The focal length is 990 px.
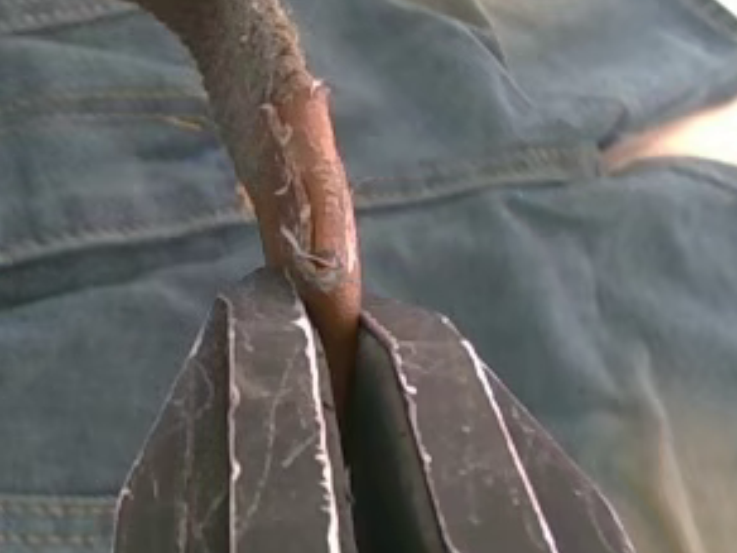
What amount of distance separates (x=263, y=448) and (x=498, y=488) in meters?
0.016

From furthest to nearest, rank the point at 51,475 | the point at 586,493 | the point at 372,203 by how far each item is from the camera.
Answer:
the point at 372,203 > the point at 51,475 > the point at 586,493

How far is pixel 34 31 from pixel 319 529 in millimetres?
197

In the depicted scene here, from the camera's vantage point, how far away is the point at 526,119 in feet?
1.141

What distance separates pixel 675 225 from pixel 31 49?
24.4 centimetres

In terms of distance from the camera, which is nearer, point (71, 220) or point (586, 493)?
point (586, 493)

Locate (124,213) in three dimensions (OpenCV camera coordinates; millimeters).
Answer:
(-55, -14, 220)

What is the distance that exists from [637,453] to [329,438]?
0.839 ft

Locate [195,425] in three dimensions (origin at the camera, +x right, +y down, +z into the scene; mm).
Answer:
(-12, 10, 70)

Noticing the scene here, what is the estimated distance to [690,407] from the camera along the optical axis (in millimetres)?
333

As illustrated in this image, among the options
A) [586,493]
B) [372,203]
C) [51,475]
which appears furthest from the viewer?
[372,203]

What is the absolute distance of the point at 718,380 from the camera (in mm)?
348

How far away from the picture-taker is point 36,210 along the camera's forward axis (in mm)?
208

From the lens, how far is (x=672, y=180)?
0.388 metres

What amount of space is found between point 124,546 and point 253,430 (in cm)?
1.1

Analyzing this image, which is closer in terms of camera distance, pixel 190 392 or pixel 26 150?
pixel 190 392

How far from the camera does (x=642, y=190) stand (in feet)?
1.220

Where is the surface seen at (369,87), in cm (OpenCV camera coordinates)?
(0.0, -6.0, 31.4)

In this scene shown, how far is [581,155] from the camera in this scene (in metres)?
0.358

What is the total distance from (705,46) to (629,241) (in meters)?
0.141

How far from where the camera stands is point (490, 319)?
0.296 meters

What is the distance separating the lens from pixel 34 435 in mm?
184

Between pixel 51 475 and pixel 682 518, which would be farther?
pixel 682 518
